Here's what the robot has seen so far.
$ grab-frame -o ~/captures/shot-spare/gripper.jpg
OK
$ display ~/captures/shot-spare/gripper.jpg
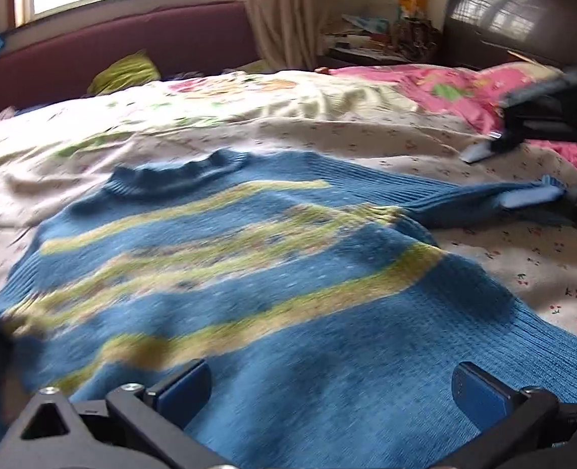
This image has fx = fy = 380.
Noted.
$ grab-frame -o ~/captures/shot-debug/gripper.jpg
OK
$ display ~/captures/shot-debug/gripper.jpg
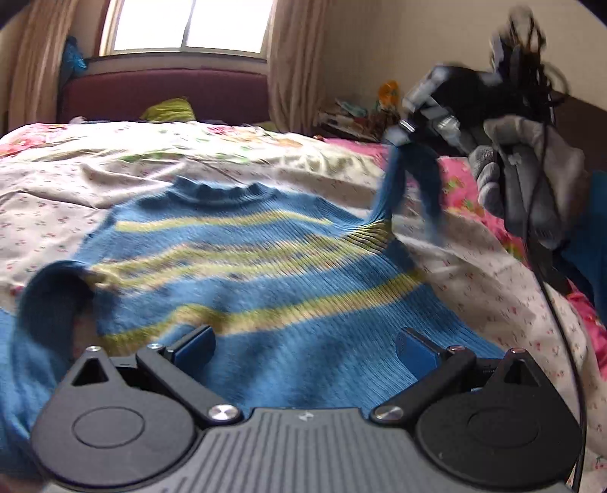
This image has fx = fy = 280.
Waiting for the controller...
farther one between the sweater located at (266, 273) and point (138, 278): the sweater located at (266, 273)
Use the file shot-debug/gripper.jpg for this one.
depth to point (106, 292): 178 mm
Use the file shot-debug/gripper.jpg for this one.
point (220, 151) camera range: 597 mm
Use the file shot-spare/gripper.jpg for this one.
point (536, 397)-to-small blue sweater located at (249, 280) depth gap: 176 mm
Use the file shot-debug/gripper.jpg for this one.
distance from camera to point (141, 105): 1514 mm
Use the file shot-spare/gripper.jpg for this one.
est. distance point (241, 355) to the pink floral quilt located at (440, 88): 810 mm
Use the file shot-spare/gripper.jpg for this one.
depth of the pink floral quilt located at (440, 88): 786 mm
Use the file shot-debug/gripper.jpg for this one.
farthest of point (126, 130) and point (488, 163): point (126, 130)
